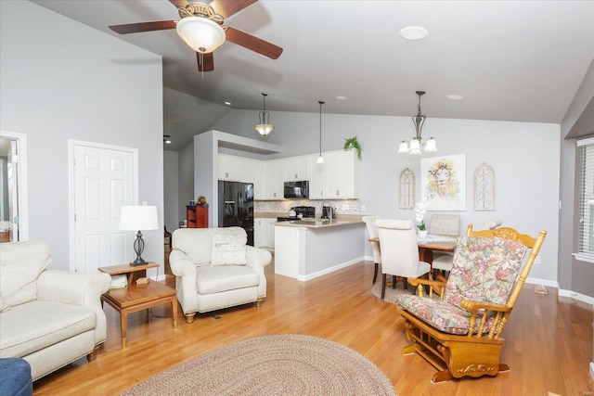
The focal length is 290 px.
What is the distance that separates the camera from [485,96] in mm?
3387

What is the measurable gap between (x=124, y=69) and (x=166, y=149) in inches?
223

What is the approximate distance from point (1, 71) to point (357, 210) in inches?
220

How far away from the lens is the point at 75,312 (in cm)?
208

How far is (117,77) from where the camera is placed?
153 inches

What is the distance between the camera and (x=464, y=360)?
196cm

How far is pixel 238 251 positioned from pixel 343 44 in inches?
98.6

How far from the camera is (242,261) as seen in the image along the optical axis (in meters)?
3.44

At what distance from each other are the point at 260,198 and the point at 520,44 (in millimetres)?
6147

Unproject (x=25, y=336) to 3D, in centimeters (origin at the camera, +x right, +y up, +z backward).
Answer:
(-167, -85, -177)

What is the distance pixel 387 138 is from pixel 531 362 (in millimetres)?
4213

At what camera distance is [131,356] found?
7.53 feet

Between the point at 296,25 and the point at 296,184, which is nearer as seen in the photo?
the point at 296,25

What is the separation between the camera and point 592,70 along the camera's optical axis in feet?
7.23

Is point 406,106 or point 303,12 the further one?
point 406,106

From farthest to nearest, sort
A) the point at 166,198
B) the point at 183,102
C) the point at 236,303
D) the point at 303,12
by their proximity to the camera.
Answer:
the point at 166,198 > the point at 183,102 > the point at 236,303 > the point at 303,12

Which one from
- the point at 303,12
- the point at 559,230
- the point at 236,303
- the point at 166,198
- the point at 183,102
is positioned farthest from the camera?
the point at 166,198

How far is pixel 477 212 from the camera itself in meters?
4.67

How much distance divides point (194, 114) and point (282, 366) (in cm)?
680

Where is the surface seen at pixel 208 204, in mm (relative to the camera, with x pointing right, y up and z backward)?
(-1822, -134, -5926)

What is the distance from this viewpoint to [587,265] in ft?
11.5

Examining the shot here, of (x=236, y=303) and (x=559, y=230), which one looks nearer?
(x=236, y=303)

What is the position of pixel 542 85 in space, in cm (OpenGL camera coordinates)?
(237, 108, -278)
